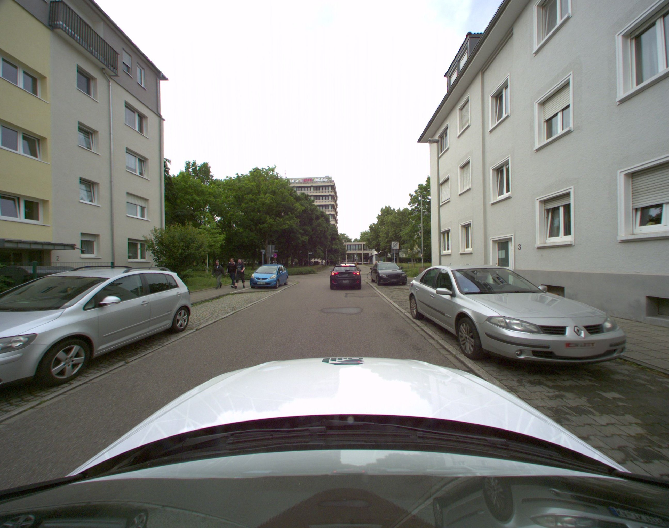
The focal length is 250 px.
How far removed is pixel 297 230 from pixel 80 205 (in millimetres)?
25343

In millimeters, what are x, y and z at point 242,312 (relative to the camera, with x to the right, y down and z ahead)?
(-3282, 1664, 8469)

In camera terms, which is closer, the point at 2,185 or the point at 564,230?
the point at 564,230

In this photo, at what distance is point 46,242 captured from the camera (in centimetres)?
1089

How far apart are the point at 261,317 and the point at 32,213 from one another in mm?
12720

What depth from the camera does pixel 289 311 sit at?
8091 mm

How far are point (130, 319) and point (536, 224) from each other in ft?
36.3

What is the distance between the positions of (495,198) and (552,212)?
2.92m

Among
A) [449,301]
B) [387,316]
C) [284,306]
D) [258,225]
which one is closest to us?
[449,301]

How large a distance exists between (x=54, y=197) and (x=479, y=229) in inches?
765

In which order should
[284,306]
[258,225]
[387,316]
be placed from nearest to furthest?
1. [387,316]
2. [284,306]
3. [258,225]

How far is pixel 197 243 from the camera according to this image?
50.3ft

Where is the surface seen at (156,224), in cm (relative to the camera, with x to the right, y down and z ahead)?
(-1284, -265, 1757)

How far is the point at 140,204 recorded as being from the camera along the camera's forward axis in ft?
53.9

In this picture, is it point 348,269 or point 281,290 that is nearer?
point 348,269

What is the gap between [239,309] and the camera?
8977 mm

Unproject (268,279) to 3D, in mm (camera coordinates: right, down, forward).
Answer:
(-4311, 1043, 15198)

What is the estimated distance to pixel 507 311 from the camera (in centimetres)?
337

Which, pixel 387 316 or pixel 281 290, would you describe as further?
pixel 281 290

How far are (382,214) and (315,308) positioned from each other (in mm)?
54347

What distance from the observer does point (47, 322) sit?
11.4 feet

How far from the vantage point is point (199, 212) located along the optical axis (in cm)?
3548

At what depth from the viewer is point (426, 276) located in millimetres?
6190
